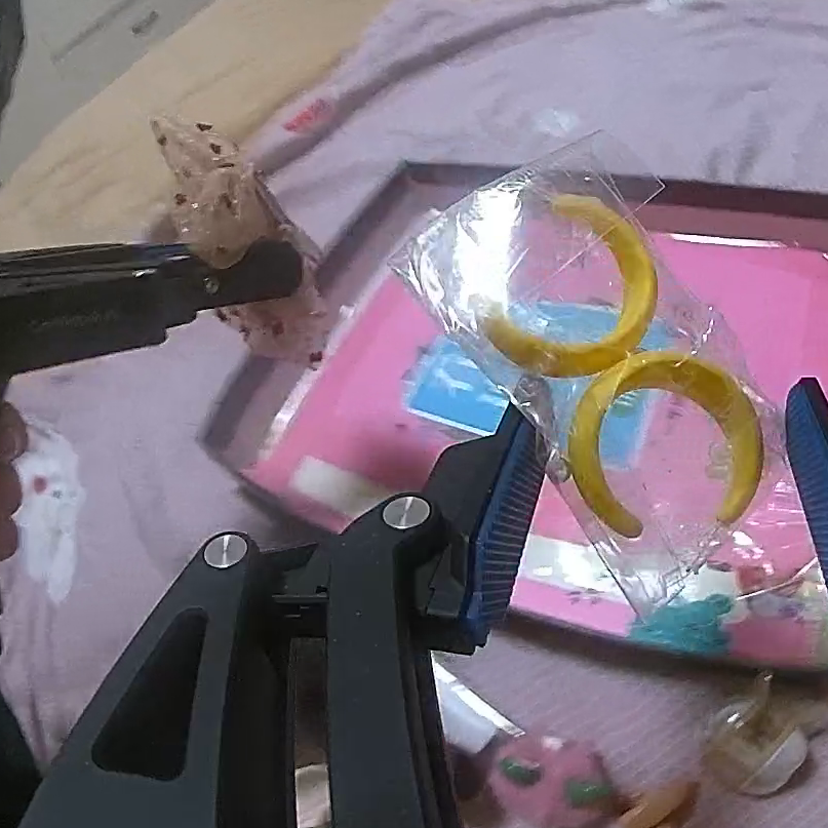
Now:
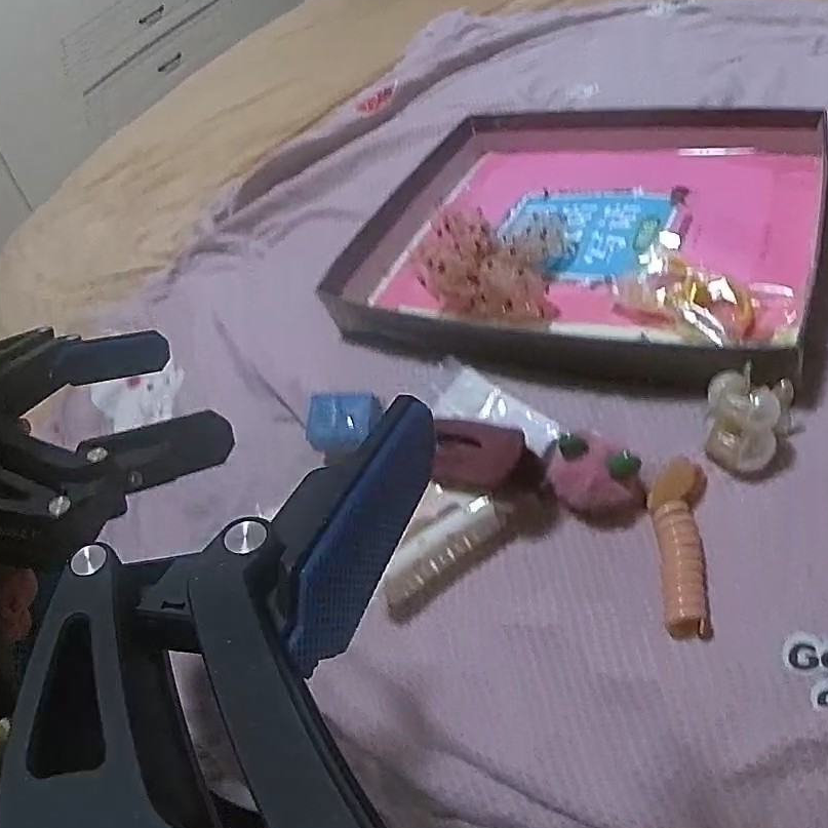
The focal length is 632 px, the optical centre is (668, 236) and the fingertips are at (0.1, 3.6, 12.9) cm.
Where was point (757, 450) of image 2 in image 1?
[769, 780]
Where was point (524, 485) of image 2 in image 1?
[460, 798]
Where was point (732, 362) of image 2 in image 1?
[744, 669]
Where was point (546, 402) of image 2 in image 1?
[487, 672]
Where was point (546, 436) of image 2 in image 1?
[487, 726]
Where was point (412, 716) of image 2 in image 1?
out of view
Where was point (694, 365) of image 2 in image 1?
[693, 658]
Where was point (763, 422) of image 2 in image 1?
[782, 763]
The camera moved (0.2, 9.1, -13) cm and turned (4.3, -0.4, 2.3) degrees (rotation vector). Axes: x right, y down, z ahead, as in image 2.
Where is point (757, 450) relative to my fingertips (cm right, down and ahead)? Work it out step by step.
Same point in image 1: (769, 780)
Lens distortion: too large to triangulate
Depth by eye ≈ 26.4 cm
Right of the camera ≈ 3.9 cm
Down from the camera ≈ 9.4 cm
From the fingertips = (right, down, depth) - fingertips = (3.9, 9.4, 26.4) - (0.1, 3.6, 12.9) = (3.8, 5.8, 13.5) cm
Would the fingertips close on that exact spot? no
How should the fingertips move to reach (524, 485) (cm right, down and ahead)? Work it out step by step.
Same point in image 1: (460, 798)
Lens distortion: too large to triangulate
Depth by eye ≈ 25.7 cm
Right of the camera ≈ -6.3 cm
Down from the camera ≈ 10.9 cm
From the fingertips = (right, down, depth) - fingertips = (-6.3, 10.9, 25.7) - (0.1, 3.6, 12.9) = (-6.4, 7.3, 12.8) cm
Would the fingertips close on that exact spot? no
